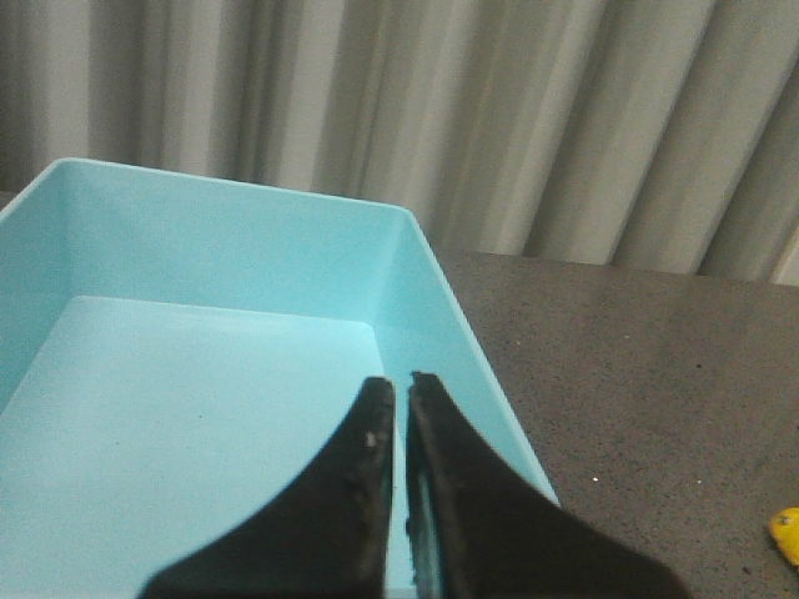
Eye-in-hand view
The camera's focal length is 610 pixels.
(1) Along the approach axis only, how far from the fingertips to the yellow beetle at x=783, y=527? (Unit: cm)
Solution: 19.8 centimeters
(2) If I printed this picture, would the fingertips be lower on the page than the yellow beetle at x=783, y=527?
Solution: No
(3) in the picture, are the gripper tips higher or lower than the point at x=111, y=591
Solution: Higher
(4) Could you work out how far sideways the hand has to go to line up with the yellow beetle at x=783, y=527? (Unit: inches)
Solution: Right 9.3 inches
